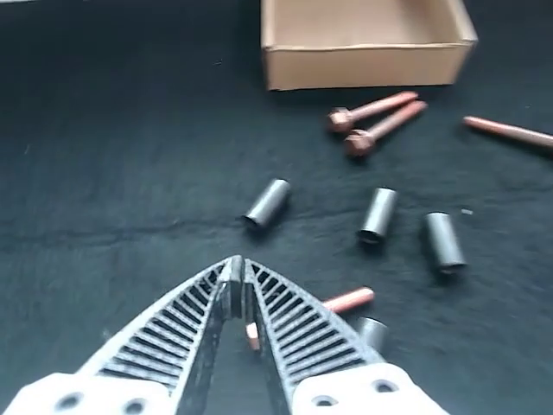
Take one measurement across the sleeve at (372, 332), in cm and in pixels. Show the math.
Physical size ≈ 1.7 cm
Opposite edges: (356, 323), (383, 339)
Apparent size = √((383 − 356)² + (339 − 323)²) = 31 px
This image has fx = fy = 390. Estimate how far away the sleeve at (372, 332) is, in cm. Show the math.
Depth = focal length × physical size ÷ apparent size = 390 × 1.7 ÷ 31 = 21.4 cm
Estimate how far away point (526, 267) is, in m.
0.245
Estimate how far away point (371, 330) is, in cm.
22.7
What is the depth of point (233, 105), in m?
0.385
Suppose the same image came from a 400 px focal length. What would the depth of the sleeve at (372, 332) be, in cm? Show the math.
Depth = focal length × physical size ÷ apparent size = 400 × 1.7 ÷ 31 = 21.9 cm
